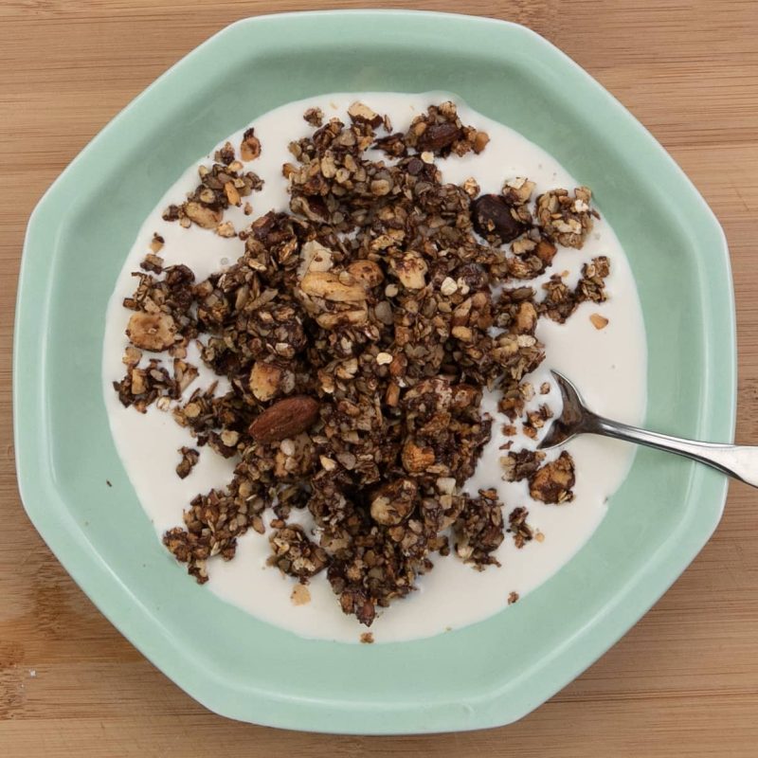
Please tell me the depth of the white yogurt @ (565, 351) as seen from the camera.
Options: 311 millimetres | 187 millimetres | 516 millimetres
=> 311 millimetres
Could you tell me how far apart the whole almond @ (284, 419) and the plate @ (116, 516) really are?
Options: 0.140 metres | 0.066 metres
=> 0.066 metres
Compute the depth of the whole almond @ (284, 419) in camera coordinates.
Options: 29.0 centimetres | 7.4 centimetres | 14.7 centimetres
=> 29.0 centimetres
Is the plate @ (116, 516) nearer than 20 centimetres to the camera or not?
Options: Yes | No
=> No
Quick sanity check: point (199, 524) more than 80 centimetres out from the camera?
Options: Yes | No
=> No
